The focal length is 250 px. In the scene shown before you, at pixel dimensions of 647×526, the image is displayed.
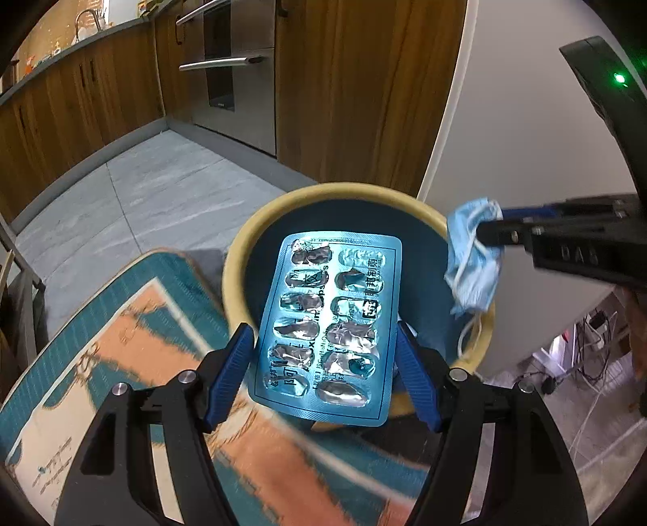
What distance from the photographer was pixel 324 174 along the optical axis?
0.56 meters

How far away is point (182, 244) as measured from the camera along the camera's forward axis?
570mm

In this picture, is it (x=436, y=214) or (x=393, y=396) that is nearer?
(x=393, y=396)

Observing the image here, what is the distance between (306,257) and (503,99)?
0.25 m

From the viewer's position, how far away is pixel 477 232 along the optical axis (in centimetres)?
14.6

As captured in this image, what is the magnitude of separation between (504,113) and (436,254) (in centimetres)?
18.8

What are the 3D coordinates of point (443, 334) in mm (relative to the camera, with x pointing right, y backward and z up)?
(147, -264, -82)

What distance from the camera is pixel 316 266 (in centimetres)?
12.7

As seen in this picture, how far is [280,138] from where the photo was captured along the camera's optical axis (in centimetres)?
58.2

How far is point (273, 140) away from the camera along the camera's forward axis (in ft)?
2.00

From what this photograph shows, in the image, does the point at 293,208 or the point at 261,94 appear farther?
the point at 261,94

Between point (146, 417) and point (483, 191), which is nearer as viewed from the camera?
point (146, 417)

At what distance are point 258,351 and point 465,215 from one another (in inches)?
6.53

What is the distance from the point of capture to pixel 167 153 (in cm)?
91.5

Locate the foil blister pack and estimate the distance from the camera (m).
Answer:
[330,324], 0.112 m

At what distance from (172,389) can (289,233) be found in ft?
0.78

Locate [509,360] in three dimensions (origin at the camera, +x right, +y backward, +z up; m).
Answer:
(0.337, -0.327, -0.169)

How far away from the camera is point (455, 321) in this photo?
9.60 inches
